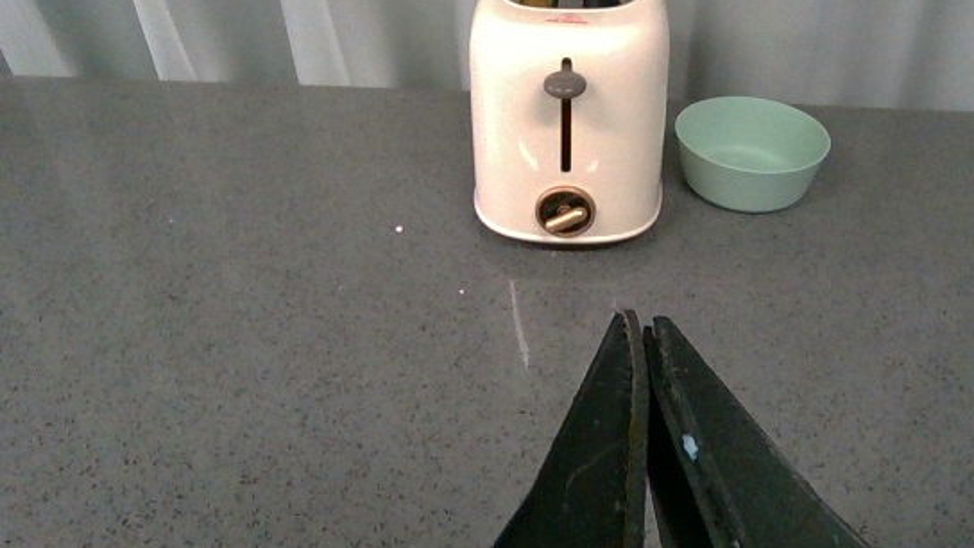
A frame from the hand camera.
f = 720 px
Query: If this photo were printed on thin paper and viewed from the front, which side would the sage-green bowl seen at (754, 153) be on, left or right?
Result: Right
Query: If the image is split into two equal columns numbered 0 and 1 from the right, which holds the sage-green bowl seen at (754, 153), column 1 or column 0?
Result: Column 0
